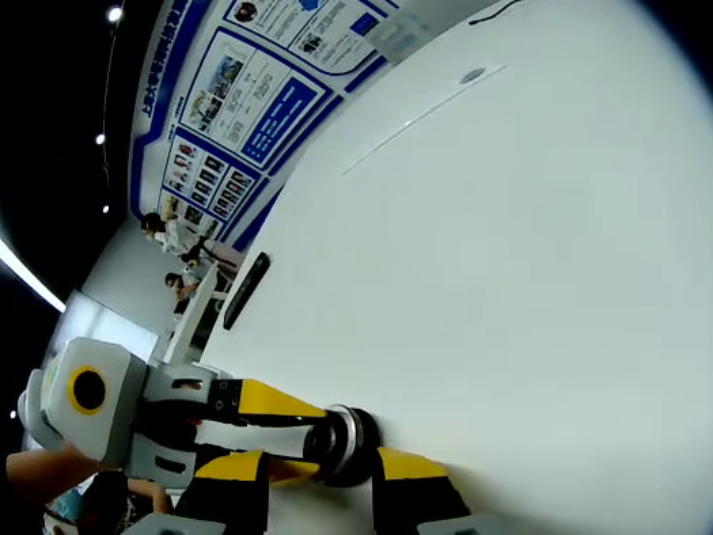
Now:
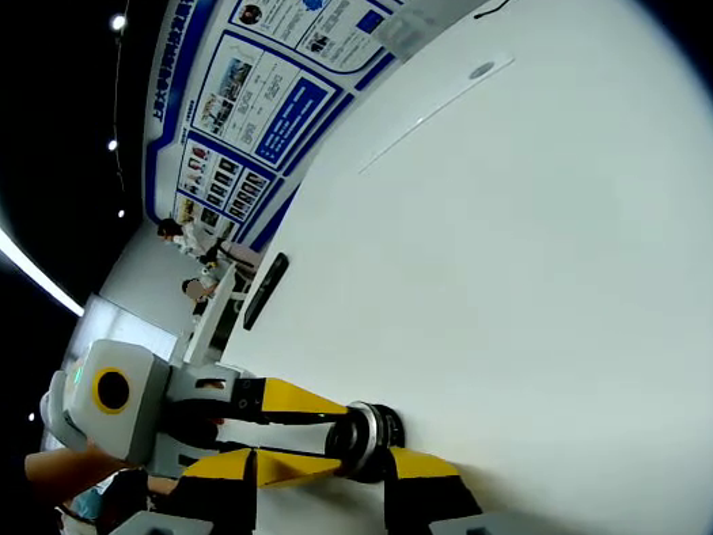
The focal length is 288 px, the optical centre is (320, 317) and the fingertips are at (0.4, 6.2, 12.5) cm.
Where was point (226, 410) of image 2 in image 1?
[203, 411]
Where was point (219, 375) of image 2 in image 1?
[196, 375]
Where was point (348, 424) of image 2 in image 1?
[326, 427]
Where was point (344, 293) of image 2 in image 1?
[324, 295]
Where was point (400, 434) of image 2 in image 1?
[377, 438]
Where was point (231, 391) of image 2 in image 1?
[208, 392]
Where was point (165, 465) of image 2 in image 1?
[141, 466]
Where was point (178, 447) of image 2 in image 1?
[154, 448]
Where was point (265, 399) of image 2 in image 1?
[242, 401]
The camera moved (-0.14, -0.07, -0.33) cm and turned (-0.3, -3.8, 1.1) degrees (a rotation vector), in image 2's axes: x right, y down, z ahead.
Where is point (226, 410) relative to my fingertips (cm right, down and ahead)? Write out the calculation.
In image 1: (203, 411)
Lens distortion: too large to triangulate
Estimated depth ≈ 16.2 cm
Right of the camera ≈ -5.8 cm
Down from the camera ≈ 5.7 cm
From the fingertips = (right, down, depth) - fingertips = (-5.8, 5.7, 16.2) - (0.4, 6.2, 12.5) = (-6.2, -0.5, 3.7) cm
Between the fingers? no
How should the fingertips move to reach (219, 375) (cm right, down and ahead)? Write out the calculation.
In image 1: (196, 375)
Lens distortion: small
Without the rotation = (196, 375) rotated by (0.3, 3.8, -1.1) degrees = (219, 374)
Shift in y = 374 - 375 = -1 px, too small to triangulate
Estimated depth ≈ 17.0 cm
Right of the camera ≈ -6.4 cm
Down from the camera ≈ 3.6 cm
From the fingertips = (right, down, depth) - fingertips = (-6.4, 3.6, 17.0) - (0.4, 6.2, 12.5) = (-6.8, -2.6, 4.5) cm
Between the fingers? no
